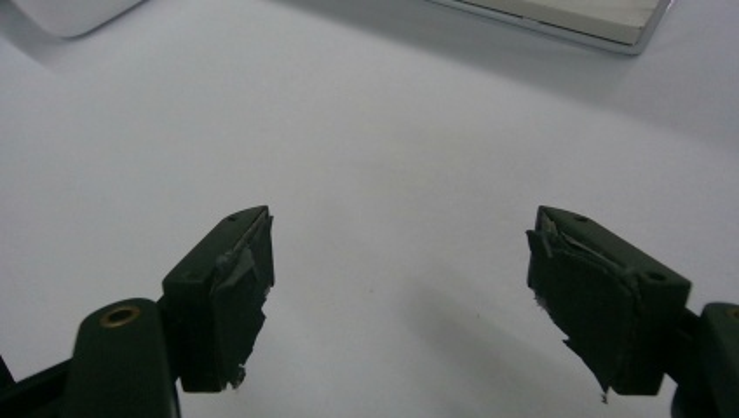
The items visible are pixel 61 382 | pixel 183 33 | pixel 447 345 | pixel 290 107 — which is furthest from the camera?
pixel 183 33

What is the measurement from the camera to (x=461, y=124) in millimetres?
195

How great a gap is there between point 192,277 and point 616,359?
0.079 metres

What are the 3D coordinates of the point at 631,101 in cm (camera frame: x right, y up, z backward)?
(13.0, 5.3, -18.6)

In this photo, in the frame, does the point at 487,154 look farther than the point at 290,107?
No

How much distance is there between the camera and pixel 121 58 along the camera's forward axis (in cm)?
27.3

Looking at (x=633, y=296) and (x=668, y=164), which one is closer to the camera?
(x=633, y=296)

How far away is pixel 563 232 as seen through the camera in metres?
0.084

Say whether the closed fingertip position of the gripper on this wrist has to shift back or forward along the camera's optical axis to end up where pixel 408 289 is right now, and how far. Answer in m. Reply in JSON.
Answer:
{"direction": "forward", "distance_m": 0.041}

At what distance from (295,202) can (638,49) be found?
19.5cm

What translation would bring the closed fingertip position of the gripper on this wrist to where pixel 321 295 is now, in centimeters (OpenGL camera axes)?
(-2.9, -3.0, -4.6)

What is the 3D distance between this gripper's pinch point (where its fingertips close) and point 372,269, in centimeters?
5.3

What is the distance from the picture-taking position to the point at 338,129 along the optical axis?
0.673 ft

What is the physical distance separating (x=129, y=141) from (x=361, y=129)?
140 millimetres

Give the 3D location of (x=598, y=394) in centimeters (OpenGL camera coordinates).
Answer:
(7.6, -6.2, -12.5)

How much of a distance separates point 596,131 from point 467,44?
9.1 centimetres

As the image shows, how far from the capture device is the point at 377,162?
7.47 inches

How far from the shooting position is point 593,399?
125 millimetres

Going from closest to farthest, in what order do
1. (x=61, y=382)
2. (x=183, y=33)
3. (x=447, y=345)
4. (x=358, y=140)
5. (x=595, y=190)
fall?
(x=61, y=382) → (x=447, y=345) → (x=595, y=190) → (x=358, y=140) → (x=183, y=33)

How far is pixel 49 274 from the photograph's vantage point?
182 mm

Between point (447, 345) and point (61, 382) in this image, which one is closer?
point (61, 382)

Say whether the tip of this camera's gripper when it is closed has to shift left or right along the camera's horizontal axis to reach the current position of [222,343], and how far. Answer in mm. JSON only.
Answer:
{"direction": "left", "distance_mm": 35}

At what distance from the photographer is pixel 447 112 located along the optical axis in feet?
0.657

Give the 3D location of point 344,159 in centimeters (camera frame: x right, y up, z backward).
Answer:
(-1.3, 2.5, -19.4)

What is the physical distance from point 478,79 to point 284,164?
0.116 m

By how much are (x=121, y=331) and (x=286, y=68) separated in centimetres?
20.9

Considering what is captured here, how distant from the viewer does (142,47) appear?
0.277 meters
